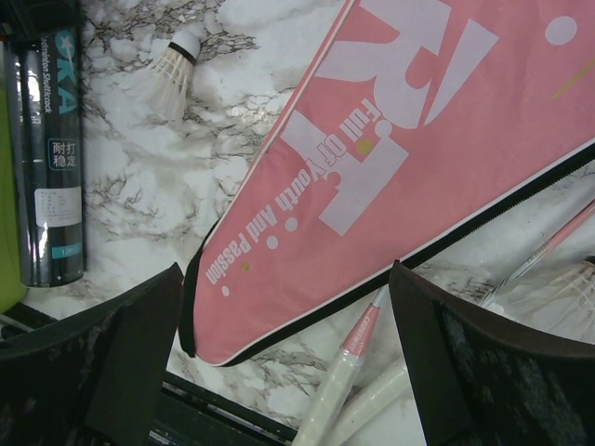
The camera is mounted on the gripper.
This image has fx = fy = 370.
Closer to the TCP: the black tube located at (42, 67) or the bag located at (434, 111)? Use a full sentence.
Checking the black tube located at (42, 67) against the bag located at (434, 111), the one nearer my gripper is the bag.
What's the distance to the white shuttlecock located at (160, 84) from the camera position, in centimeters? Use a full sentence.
The camera is separated from the white shuttlecock located at (160, 84) by 32.9 centimetres.
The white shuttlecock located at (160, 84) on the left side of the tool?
Yes
